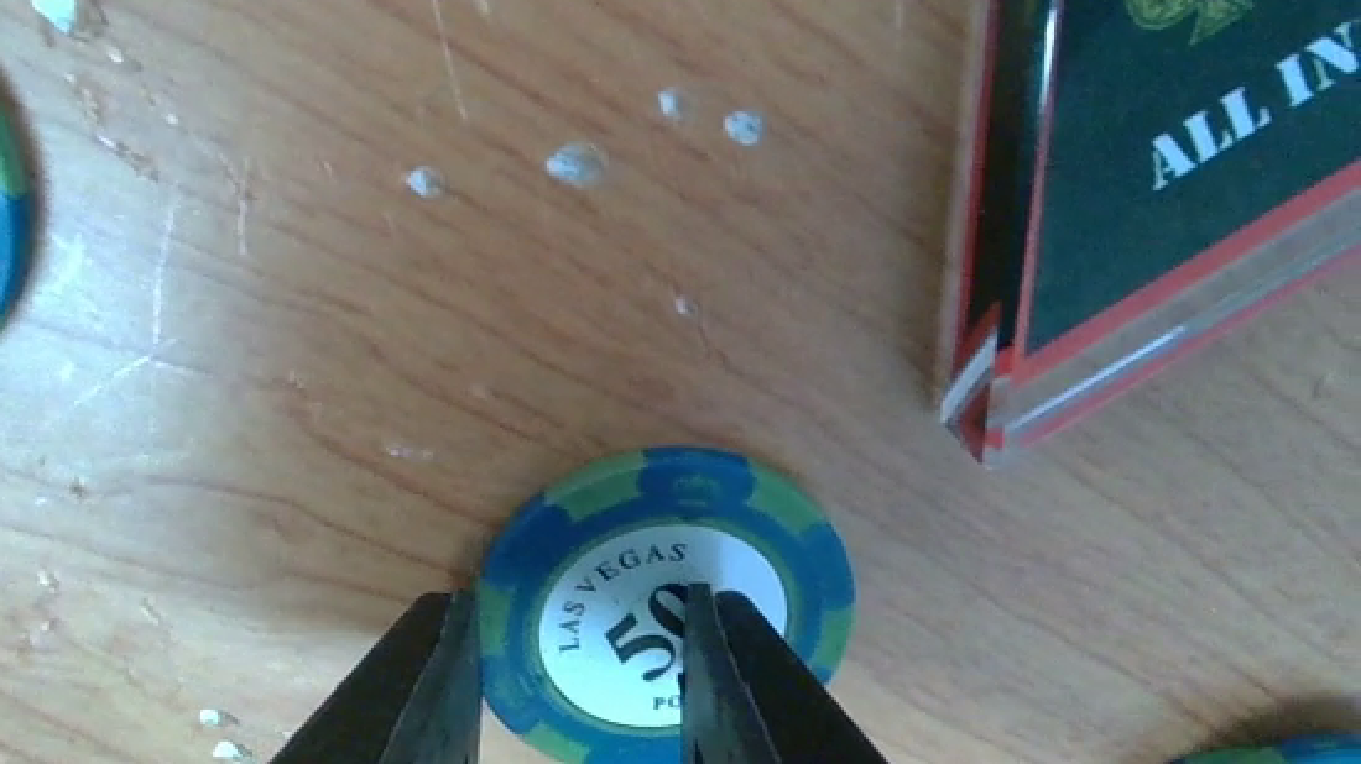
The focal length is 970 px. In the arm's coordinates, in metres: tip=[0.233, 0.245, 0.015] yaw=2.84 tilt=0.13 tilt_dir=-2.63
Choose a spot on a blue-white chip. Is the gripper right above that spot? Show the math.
Blue-white chip: pixel (587, 577)
Spot straight below the gripper: (579, 625)
Error right in the image ≈ 0.001 m
Error up in the image ≈ 0.006 m
Image right, in the arm's axes = (cos(yaw), sin(yaw)) = (cos(2.84), sin(2.84)) = (-0.955, 0.297)
Image up, in the arm's axes = (-sin(yaw), cos(yaw)) = (-0.297, -0.955)
Move = error right × image right + error up × image up = 0.001 × (-0.955, 0.297) + 0.006 × (-0.297, -0.955) = (-0.003, -0.005) m
New position = tip + move = (0.233, 0.245) + (-0.003, -0.005) = (0.230, 0.240) m
Distance to move = √((-0.003)² + (-0.005)²) = 0.006 m
Lined up (within 0.02 m)? 0.006 < 0.02, so yes
